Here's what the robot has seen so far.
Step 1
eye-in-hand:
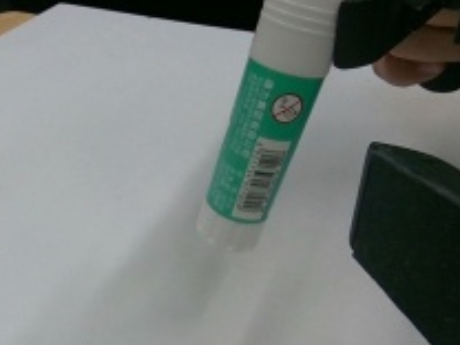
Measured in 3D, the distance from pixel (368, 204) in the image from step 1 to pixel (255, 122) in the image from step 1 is seven centimetres.
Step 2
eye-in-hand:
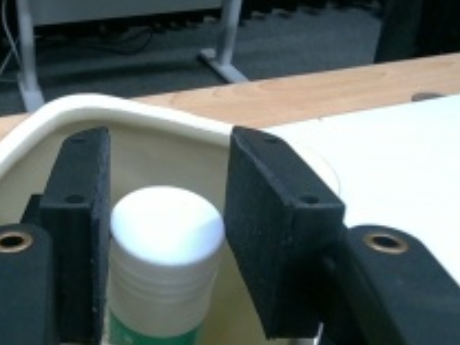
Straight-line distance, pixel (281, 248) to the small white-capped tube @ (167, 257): two centimetres.
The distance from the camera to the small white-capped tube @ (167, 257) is nine centimetres.
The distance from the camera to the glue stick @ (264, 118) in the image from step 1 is seventeen centimetres.
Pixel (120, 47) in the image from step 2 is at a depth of two hundred two centimetres.
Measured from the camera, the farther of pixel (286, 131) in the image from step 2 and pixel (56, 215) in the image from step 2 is pixel (286, 131) in the image from step 2.
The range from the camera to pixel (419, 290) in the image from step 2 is seven centimetres.
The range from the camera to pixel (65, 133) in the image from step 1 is thirty-four centimetres.
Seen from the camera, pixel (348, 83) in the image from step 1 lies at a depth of forty-two centimetres.
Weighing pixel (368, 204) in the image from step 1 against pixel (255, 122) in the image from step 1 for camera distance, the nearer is pixel (368, 204) in the image from step 1.
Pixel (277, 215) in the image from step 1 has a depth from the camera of twenty-eight centimetres.
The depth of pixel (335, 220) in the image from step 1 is twenty-eight centimetres.
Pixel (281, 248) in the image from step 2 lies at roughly eight centimetres from the camera.
